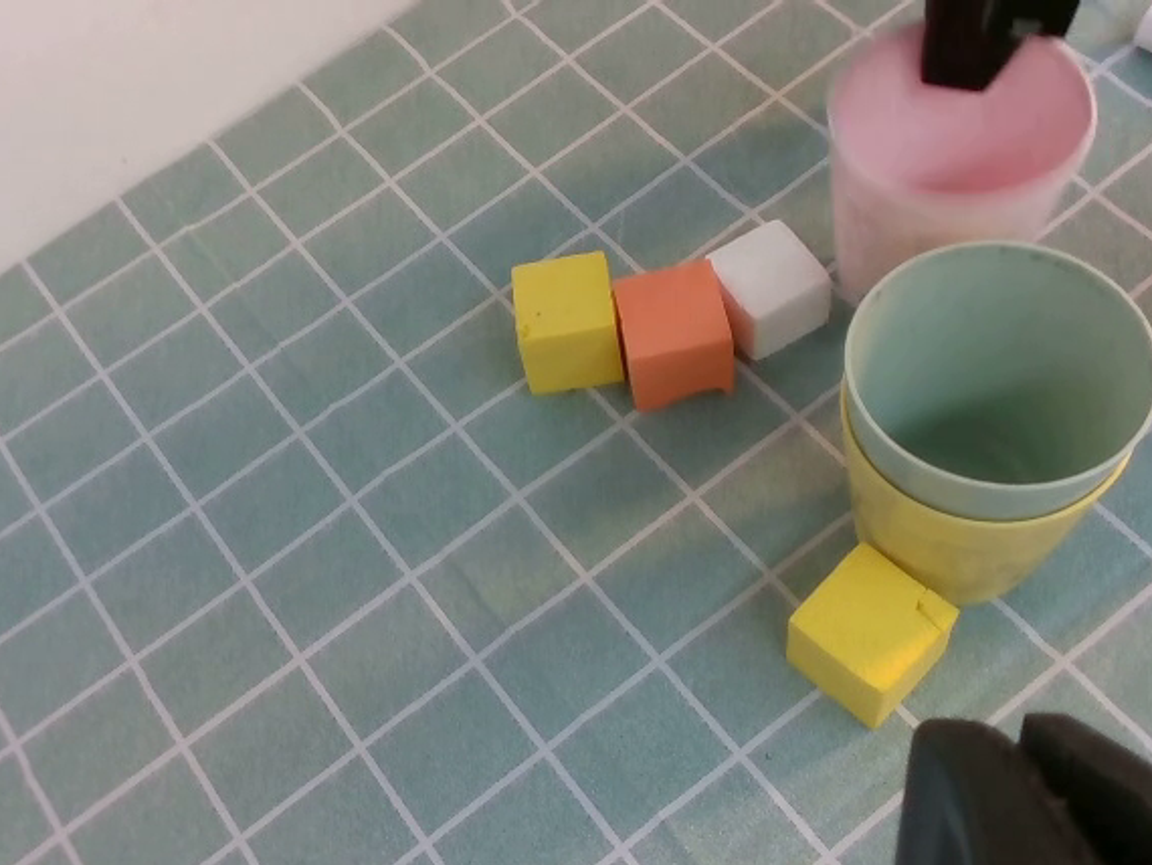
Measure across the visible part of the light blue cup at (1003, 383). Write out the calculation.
Real size ≈ 7.7 cm
Opposite edges: (1003, 243), (1003, 520)
Size in pixels = 520 - 243 = 277 px
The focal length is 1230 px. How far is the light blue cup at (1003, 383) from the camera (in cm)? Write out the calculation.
Depth = focal length * real size / size in pixels = 1230 * 7.7 / 277 = 34.2 cm
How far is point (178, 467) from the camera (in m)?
0.493
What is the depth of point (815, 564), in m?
0.424
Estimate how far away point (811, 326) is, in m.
0.468
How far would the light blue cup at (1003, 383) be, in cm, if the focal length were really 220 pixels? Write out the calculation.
Depth = focal length * real size / size in pixels = 220 * 7.7 / 277 = 6.1 cm
